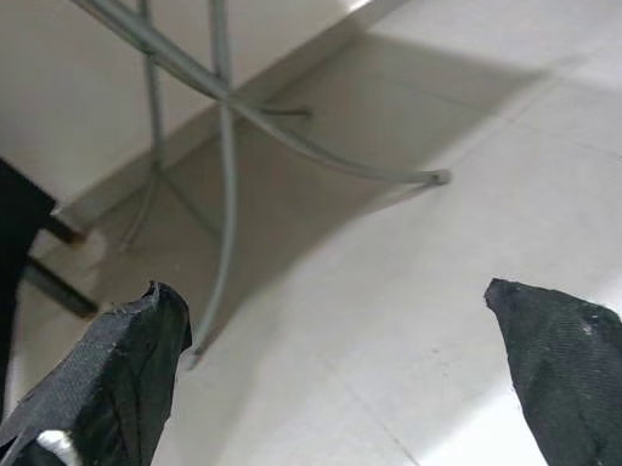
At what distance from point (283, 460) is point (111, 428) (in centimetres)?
71.6

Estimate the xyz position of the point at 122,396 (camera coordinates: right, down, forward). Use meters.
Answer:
(-0.027, 0.023, 0.070)

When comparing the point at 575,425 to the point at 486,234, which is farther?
the point at 486,234

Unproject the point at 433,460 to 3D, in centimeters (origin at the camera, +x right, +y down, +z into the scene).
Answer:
(15.8, 29.7, 64.1)

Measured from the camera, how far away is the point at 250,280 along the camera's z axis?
0.977 metres

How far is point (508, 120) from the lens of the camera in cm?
102.1

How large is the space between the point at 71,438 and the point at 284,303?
0.854 m

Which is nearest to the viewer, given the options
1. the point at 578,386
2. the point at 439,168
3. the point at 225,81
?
the point at 578,386

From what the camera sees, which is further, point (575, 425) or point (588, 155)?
point (588, 155)

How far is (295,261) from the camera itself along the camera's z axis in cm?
96.9

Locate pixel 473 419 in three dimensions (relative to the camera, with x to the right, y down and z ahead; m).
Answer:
(0.215, 0.249, 0.658)

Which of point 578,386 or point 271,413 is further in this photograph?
point 271,413

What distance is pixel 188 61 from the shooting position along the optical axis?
0.656 m

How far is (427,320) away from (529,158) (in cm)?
38.3

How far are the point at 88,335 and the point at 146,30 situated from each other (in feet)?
2.007

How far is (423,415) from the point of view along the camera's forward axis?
686 mm

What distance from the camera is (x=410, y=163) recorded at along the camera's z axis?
1047 millimetres

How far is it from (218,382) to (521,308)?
0.817 metres

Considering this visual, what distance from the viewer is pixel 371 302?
0.844 meters

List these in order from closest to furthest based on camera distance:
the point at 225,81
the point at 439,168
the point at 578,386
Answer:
the point at 578,386
the point at 225,81
the point at 439,168

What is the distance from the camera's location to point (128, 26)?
594 millimetres

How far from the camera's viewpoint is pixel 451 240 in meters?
0.869

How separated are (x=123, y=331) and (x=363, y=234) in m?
0.884
